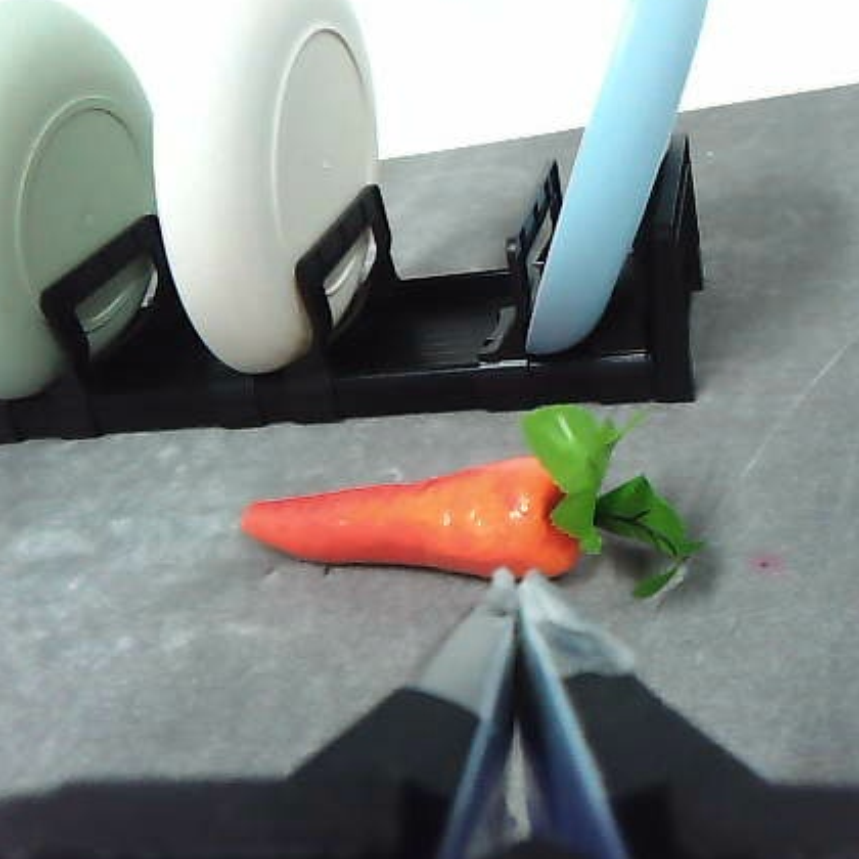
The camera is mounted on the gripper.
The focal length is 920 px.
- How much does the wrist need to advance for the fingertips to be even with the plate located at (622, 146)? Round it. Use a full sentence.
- Ignoring sideways offset, the plate located at (622, 146) is ahead of the fingertips along the gripper's axis by 21 centimetres.
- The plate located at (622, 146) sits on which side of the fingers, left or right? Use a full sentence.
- The side of the gripper that the plate located at (622, 146) is on is the right.
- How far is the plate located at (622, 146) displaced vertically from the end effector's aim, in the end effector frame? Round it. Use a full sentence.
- Seen from the wrist camera, the plate located at (622, 146) sits off the gripper axis vertically, at 5 centimetres up.
